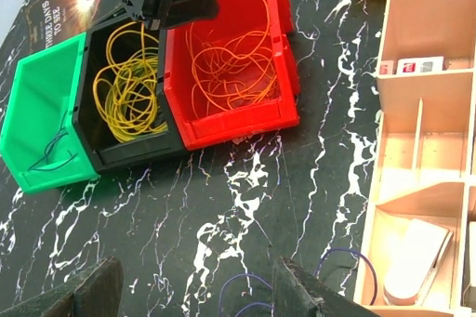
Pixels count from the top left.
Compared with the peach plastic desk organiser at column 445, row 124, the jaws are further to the left in the image.
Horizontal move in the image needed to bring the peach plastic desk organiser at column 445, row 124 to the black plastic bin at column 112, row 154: left.
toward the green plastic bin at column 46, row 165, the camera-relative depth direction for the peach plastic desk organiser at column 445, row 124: farther
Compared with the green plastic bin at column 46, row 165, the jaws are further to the right in the image.
